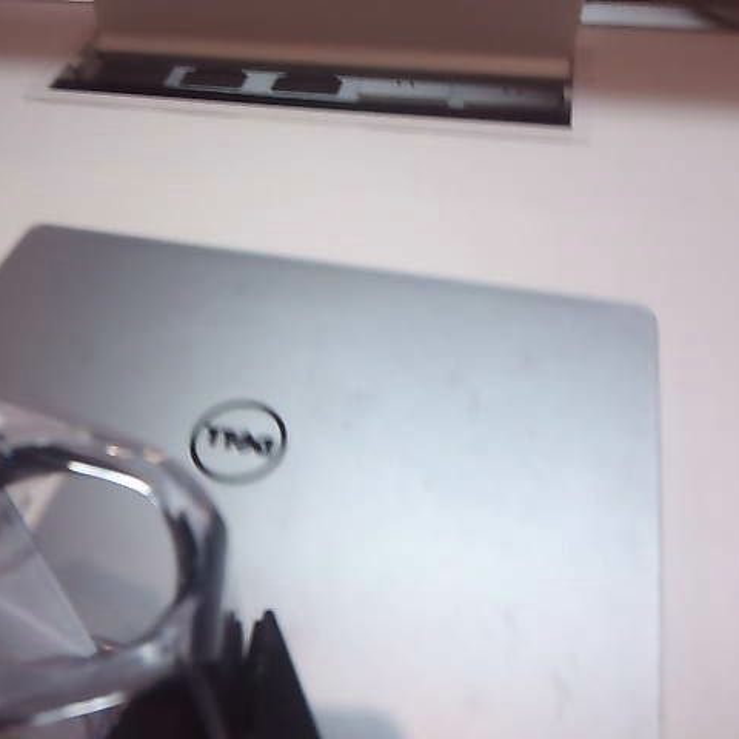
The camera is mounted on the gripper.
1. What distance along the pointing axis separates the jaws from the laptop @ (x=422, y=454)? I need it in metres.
0.157 metres
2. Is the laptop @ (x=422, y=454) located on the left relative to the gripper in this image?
Nope
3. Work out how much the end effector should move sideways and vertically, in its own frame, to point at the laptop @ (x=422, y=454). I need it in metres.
Right by 0.054 metres / down by 0.093 metres
